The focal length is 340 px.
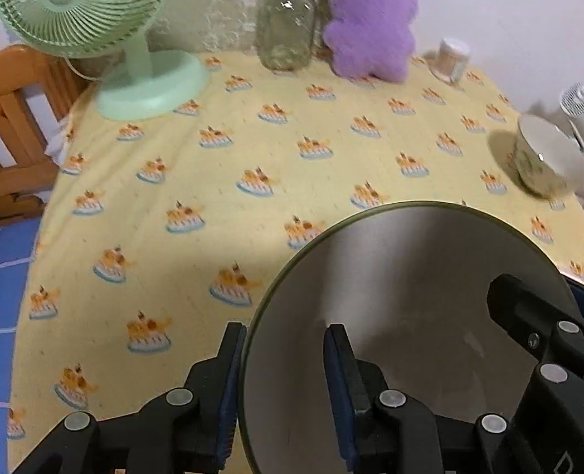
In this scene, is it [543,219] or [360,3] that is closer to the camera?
[543,219]

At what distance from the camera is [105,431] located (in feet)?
0.21

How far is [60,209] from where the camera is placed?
1.014 feet

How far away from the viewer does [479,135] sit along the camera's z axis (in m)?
0.43

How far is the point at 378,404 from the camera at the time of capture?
0.07 metres

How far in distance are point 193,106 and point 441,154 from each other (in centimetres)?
32.5

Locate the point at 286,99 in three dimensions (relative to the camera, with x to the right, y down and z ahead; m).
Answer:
(-0.006, -0.182, 0.430)

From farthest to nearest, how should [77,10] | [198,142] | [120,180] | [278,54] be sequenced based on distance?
[278,54], [198,142], [120,180], [77,10]

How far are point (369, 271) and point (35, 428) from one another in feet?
0.95

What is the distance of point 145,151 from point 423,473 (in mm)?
397

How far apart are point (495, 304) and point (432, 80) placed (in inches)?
20.26

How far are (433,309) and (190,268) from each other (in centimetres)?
21.6

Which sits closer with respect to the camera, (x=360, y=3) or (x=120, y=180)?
(x=120, y=180)

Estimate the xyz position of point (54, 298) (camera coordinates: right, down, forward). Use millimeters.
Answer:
(-219, 56, 257)

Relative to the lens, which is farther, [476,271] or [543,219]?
[543,219]

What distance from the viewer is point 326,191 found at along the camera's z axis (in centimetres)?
34.6

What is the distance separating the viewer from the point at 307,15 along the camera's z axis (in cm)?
40.1

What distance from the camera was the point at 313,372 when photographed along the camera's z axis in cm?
11.7

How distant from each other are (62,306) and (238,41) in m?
0.48

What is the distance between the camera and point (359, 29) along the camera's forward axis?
41.4cm

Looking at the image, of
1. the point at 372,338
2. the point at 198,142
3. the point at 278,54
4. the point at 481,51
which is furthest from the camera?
the point at 481,51

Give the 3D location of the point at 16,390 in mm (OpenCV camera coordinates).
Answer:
(-240, 133, 205)

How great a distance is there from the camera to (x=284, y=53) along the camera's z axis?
0.45 metres
